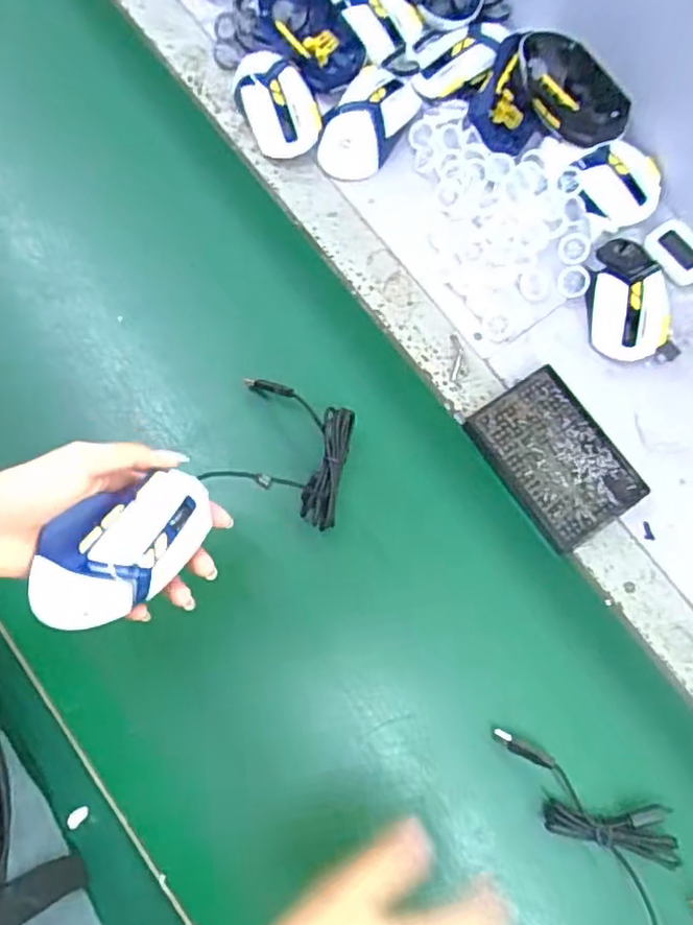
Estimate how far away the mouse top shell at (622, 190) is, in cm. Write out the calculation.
Edge pixels: (575, 178), (662, 178)
Actual span: about 7.9 cm
Span in pixels = 662 - 575 = 87 px
Focal length: about 650 px
Distance = focal length * actual span / span in pixels = 650 * 7.9 / 87 = 59.0 cm
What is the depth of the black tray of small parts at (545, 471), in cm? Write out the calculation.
Edge pixels: (503, 393), (606, 525)
Actual span: about 14.2 cm
Span in pixels = sqrt((606 - 503)^2 + (525 - 393)^2) = 167 px
Distance = focal length * actual span / span in pixels = 650 * 14.2 / 167 = 55.3 cm
